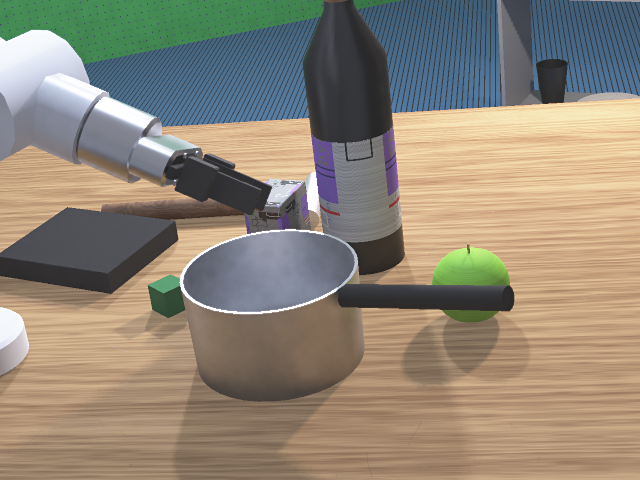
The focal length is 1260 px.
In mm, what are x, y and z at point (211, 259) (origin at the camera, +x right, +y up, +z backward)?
(-108, -19, -1247)

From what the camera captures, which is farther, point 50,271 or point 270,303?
point 50,271

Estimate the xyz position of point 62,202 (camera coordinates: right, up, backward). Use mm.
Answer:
(-336, 49, -1639)

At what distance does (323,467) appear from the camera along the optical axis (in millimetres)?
1059

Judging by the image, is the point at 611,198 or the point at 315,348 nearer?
the point at 315,348

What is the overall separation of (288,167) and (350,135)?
376 mm

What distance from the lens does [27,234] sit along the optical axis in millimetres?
1494

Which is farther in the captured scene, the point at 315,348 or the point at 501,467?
the point at 315,348

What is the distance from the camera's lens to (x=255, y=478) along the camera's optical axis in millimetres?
1056

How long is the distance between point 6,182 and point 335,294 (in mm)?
747

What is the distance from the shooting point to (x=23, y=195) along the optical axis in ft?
5.496

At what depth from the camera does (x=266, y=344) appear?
113.0cm

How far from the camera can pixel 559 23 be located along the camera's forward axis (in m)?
4.582

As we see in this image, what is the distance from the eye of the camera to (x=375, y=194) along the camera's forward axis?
132.6 cm

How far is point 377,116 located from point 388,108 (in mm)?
21

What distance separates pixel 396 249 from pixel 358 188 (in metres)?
0.092

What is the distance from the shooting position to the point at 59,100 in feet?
3.219
